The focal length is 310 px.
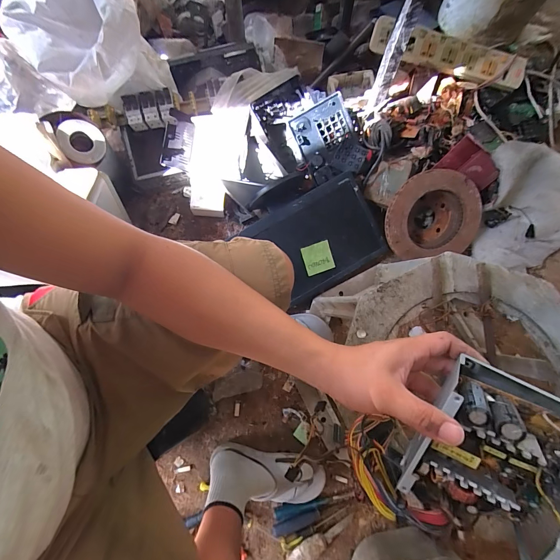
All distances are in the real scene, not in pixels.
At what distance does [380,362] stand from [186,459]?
0.70 m

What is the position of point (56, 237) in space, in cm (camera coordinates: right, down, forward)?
(-17.4, -3.3, 23.8)

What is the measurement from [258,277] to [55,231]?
195mm

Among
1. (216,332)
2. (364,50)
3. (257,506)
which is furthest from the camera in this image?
(364,50)

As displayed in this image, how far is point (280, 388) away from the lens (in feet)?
2.65

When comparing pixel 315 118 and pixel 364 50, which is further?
pixel 364 50

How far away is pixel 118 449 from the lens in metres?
0.37

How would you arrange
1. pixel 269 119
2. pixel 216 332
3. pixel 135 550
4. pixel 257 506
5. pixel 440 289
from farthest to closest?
pixel 269 119, pixel 257 506, pixel 440 289, pixel 135 550, pixel 216 332

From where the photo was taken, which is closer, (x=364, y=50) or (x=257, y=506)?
(x=257, y=506)

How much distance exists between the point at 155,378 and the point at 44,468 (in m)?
0.13

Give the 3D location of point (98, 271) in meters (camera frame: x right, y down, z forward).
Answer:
(-0.158, -0.008, 0.267)

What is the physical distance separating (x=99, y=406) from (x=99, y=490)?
131mm

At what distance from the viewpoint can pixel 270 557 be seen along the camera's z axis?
708 mm

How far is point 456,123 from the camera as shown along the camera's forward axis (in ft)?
2.73

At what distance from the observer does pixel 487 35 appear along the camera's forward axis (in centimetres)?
92.8

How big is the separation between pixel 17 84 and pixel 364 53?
89.5 centimetres

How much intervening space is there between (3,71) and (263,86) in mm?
596

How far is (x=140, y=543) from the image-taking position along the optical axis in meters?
0.38

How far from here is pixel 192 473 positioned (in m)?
0.75

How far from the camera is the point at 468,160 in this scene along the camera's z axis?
766 millimetres

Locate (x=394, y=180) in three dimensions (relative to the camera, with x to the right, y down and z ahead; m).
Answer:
(0.310, -0.268, 0.827)

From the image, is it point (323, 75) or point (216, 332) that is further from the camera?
point (323, 75)

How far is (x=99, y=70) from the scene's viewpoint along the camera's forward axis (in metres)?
0.67
